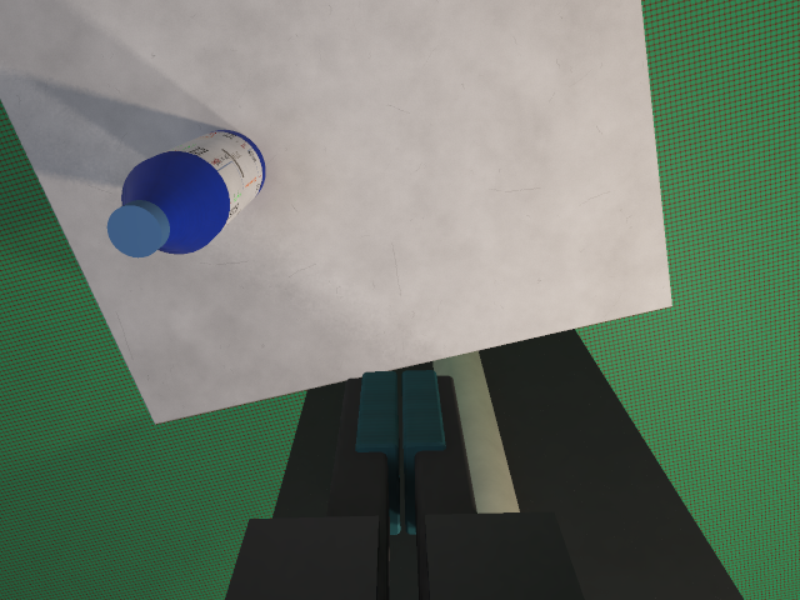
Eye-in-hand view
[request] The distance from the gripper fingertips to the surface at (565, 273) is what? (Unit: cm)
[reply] 44.6 cm
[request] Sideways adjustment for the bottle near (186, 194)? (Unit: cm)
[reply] Left by 12.7 cm
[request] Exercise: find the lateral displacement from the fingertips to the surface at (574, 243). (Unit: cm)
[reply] Right by 15.9 cm
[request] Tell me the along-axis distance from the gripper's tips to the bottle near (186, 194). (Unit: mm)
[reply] 247 mm
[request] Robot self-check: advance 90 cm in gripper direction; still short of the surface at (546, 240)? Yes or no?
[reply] No
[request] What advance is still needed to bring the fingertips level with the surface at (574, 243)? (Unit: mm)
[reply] 404 mm
